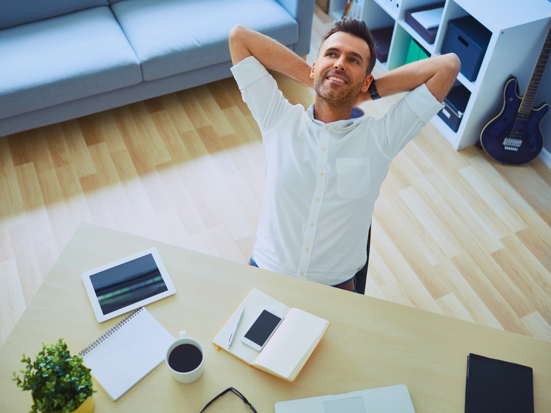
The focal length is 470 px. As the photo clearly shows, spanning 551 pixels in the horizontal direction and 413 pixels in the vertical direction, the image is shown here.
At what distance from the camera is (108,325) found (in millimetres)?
1155

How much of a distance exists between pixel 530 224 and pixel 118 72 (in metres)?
2.30

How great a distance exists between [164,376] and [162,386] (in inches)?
1.0

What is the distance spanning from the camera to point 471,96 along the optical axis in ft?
8.31

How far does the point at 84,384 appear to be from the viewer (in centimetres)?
94

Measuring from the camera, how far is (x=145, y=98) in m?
2.69

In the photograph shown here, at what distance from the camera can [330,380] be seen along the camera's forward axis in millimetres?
1095

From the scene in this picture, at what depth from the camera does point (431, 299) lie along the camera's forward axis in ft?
7.00

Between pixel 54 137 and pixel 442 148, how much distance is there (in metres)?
2.28

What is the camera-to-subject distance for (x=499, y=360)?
1132 millimetres

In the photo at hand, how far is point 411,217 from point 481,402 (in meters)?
1.42

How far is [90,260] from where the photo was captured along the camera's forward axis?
4.13 feet

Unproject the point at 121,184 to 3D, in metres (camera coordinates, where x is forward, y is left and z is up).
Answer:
(2.49, 0.83, 0.12)

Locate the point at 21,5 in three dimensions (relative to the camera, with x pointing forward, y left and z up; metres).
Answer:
(2.62, 1.44, 1.14)

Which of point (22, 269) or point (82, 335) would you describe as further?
point (22, 269)

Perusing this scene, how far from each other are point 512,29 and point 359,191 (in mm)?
1393

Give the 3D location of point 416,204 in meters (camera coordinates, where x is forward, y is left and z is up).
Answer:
(2.48, -0.75, 0.01)

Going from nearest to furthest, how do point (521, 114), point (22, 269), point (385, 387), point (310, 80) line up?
point (385, 387)
point (310, 80)
point (22, 269)
point (521, 114)

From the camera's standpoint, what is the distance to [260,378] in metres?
1.09

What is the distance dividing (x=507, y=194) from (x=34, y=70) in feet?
8.48

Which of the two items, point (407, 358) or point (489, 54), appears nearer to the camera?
point (407, 358)

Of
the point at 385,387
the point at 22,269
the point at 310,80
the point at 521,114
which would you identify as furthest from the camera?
the point at 521,114

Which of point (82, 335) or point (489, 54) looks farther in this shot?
point (489, 54)
